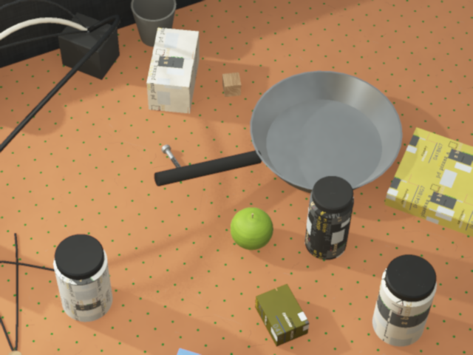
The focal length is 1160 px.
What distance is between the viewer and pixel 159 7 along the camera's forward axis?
6.496 feet

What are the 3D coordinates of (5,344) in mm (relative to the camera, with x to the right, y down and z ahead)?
(-328, 237, 1652)

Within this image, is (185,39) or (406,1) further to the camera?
(406,1)

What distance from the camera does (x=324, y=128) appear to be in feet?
6.169

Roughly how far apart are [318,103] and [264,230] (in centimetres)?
29.6

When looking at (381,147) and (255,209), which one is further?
(381,147)

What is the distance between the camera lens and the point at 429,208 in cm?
176.0

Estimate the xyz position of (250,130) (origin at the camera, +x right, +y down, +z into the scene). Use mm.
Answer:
(23, -74, 1823)

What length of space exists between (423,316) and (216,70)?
1.938 feet

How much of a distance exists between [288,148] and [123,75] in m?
0.311

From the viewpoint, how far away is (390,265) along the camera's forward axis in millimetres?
1572

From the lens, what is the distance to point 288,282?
1717 mm

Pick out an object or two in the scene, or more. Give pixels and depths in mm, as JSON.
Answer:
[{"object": "pan", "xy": [314, 133], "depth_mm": 1874}]

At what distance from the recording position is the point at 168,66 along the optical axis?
1866 millimetres

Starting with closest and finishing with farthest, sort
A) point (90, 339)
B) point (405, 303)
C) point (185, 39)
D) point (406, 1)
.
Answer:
point (405, 303) → point (90, 339) → point (185, 39) → point (406, 1)

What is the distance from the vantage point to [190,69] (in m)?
1.863

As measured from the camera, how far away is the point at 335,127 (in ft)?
6.173

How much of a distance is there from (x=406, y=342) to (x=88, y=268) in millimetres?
460
